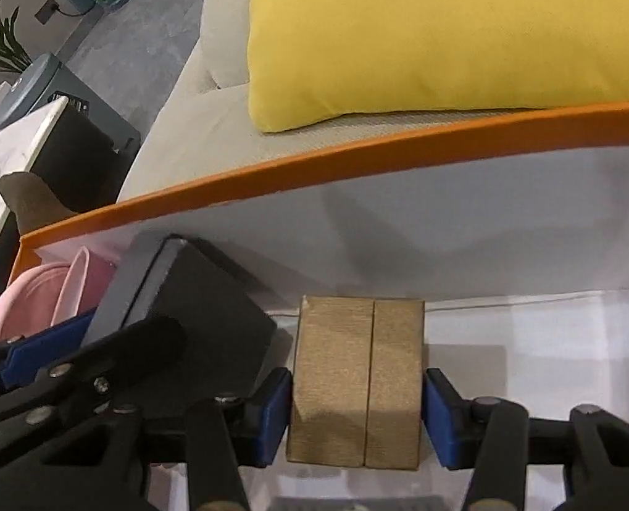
Are the camera and the spot at column 239, row 321 separated by more than 100 millimeters?
Yep
From where this photo was taken, how far away is the spot at column 235, row 310? Answer in a sentence.
From the lens, the spot at column 235, row 310 is about 189 millimeters away.
Tell me how far into the scene the spot at column 44, row 313 sits, measured from the camera. Answer in a sentence.
The estimated depth of the spot at column 44, row 313 from the camera is 187 millimeters.
Is it the case that the spot at column 504, row 445 lies farther from the camera than the spot at column 444, row 368?
Nope
Give me the depth of the spot at column 347, row 281. Answer in a sentence.
The spot at column 347, row 281 sits 193 millimeters from the camera.
What's the distance to the spot at column 124, row 297 from the camera position? Answer in a sentence.
The depth of the spot at column 124, row 297 is 158 millimeters.
What's the as-the-crow-flies distance from the spot at column 504, row 445 to the spot at column 124, row 297? Answer in a sentence.
Between the spot at column 504, row 445 and the spot at column 124, row 297, the distance is 135 millimeters.
In the actual world, the spot at column 239, row 321 is how far from the spot at column 347, row 281? Answer in a sentence.
The spot at column 347, row 281 lies at a distance from the spot at column 239, row 321 of about 49 millimeters.
